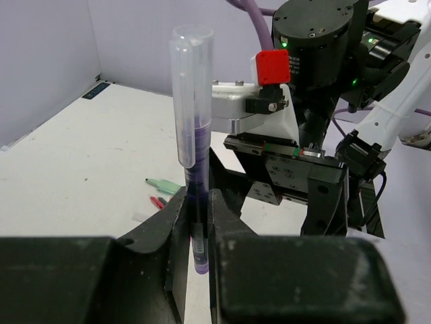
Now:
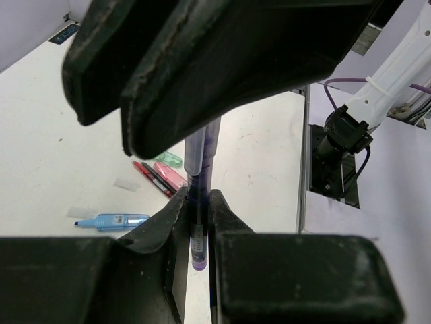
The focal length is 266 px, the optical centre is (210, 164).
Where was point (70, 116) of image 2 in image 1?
[95, 159]
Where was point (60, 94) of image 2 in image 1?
[87, 141]
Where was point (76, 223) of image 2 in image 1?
hidden
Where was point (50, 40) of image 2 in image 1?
[83, 96]
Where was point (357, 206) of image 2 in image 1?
[382, 236]
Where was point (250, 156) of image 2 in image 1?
hidden
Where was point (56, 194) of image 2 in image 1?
[79, 228]
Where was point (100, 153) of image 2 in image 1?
[120, 190]
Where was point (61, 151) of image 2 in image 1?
[85, 189]
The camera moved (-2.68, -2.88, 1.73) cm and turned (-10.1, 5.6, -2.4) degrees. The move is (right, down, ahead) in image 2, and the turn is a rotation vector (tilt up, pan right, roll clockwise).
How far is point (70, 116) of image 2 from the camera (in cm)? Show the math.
In image 1: (95, 159)
Lens distortion: small
Corrected for the turn = (95, 159) rotated by (10.1, -5.6, 2.4) degrees = (61, 104)
Shift in y = 104 - 116 = -12 px
Pixels from centre = 104 - 164 = -60 px
Depth = (focal length * move down - pixels from centre * move ahead) / shift = (266 * (-2.88) - (-60) * 1.73) / (-12) = (-766.08 - (-103.8)) / (-12) = -662.28 / (-12) = 55.2 cm
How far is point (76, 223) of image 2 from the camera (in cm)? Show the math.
In image 1: hidden, so can't triangulate
Depth by eye ~ 41.8 cm
